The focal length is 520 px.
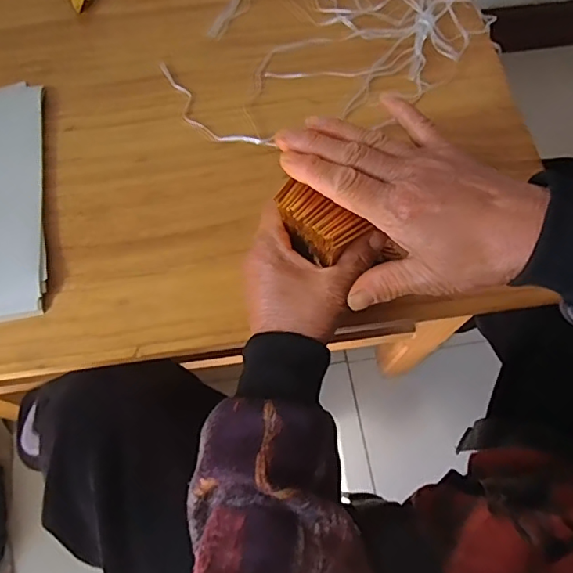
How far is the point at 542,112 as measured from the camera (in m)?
1.082

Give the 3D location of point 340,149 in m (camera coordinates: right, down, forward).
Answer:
(0.032, -0.082, 0.309)

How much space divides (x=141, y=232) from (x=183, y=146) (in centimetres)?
8.7

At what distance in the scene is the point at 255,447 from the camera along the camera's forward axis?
0.293 metres

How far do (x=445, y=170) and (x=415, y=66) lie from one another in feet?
0.757

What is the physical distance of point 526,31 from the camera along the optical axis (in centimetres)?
105.7

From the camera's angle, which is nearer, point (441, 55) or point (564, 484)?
point (564, 484)

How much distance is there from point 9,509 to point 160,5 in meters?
0.710

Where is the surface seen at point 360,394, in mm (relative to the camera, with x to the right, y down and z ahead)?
(115, 166, 842)

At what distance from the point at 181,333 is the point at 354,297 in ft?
0.491

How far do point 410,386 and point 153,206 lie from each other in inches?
21.76

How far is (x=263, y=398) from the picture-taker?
0.307m

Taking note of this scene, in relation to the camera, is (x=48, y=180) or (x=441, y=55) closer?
(x=48, y=180)

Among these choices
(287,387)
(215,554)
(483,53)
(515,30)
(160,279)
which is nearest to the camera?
(215,554)

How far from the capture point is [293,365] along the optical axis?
1.076 ft

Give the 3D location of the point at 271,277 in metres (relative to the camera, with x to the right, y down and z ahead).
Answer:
(-0.010, -0.006, 0.341)

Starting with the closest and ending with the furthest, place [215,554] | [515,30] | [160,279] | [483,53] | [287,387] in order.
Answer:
1. [215,554]
2. [287,387]
3. [160,279]
4. [483,53]
5. [515,30]

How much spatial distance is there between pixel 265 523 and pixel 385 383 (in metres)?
0.584

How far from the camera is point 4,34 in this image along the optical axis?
0.500 meters

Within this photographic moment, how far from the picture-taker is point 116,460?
372 millimetres

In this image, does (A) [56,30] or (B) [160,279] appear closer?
(B) [160,279]

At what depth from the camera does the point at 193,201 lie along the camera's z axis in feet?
1.446

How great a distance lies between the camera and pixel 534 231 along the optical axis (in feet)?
0.904
